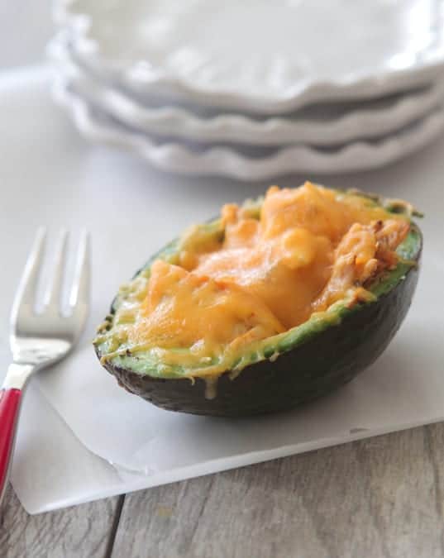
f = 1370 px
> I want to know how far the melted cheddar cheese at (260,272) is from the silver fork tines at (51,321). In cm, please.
8.8cm
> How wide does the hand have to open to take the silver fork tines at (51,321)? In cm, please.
2.4cm
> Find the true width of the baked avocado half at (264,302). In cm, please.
6.1cm
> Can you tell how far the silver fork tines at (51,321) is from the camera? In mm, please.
455mm
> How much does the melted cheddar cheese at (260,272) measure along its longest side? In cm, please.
8.9cm
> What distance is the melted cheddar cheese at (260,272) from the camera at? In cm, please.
40.2cm
